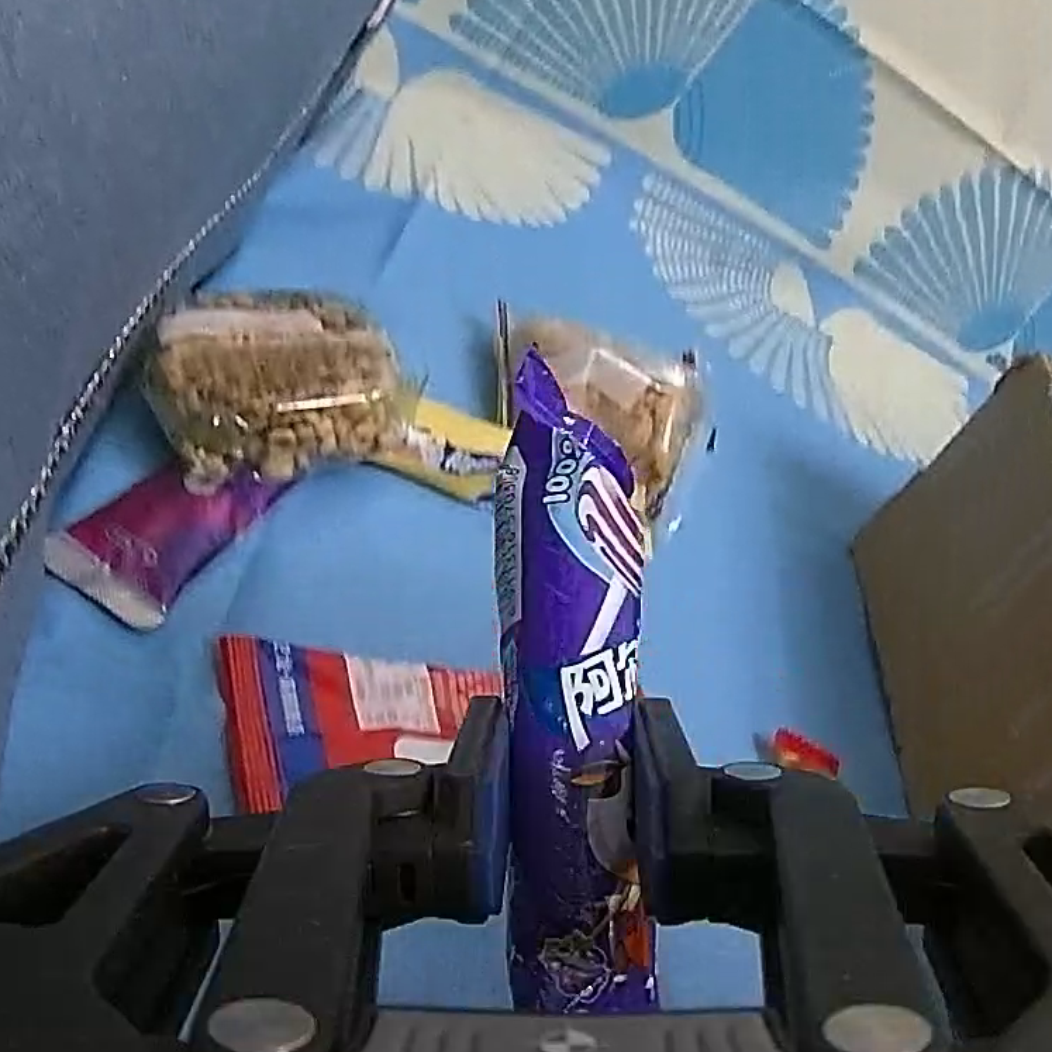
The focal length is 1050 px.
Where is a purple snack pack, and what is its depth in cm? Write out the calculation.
Position in the image: (569, 530)
Edges: (505, 683), (637, 680)
Apparent size = √((637 - 505)² + (683 - 680)²) = 132 px
Physical size ≈ 1.9 cm
Depth = focal length × physical size / apparent size = 1050 × 1.9 / 132 = 15.1 cm
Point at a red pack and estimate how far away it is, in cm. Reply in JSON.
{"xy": [303, 709], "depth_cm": 24.8}
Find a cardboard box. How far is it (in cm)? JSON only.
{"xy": [999, 651], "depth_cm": 35.6}
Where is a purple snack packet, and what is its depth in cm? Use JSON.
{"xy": [154, 537], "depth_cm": 26.5}
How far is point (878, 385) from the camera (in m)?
0.640
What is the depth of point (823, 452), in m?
0.539
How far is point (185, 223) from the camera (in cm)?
28.9
